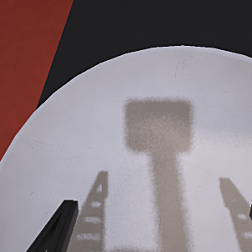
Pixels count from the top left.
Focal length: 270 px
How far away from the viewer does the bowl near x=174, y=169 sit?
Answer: 16.7 cm.
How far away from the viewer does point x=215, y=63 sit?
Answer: 14.3 cm.
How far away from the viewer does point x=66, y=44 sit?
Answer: 23.2 cm.
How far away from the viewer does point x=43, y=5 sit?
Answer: 151.9 cm.
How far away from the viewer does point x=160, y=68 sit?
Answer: 15.7 cm.
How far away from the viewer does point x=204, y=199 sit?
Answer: 15.7 cm.
